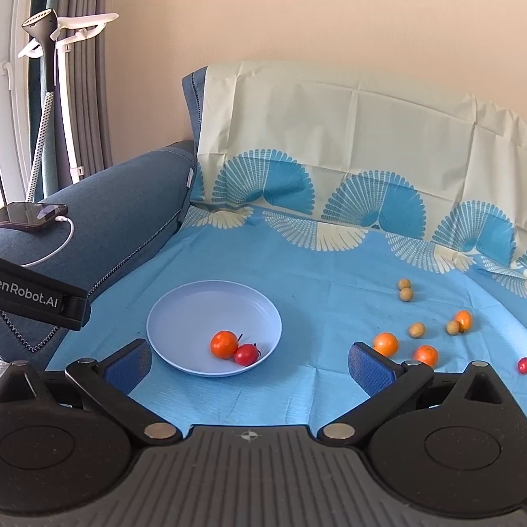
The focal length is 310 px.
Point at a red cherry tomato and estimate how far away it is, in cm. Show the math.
Location: (246, 354)
Endpoints: (234, 361), (257, 349)
Size in pixels = sqrt((257 - 234)^2 + (361 - 349)^2) = 26 px
Actual size: about 3.4 cm
Distance from the camera = focal length * actual size / size in pixels = 310 * 3.4 / 26 = 40.5 cm
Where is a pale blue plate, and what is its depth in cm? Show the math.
Location: (189, 307)
Endpoints: (146, 328), (281, 328)
Size in pixels = 281 - 146 = 135 px
Actual size: about 19.5 cm
Distance from the camera = focal length * actual size / size in pixels = 310 * 19.5 / 135 = 44.8 cm
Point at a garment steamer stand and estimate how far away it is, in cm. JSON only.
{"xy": [50, 53], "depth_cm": 53.4}
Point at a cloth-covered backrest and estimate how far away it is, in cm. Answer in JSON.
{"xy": [355, 134], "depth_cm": 64.4}
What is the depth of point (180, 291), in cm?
48.9
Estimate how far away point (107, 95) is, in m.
0.92
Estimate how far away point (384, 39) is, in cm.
58.1
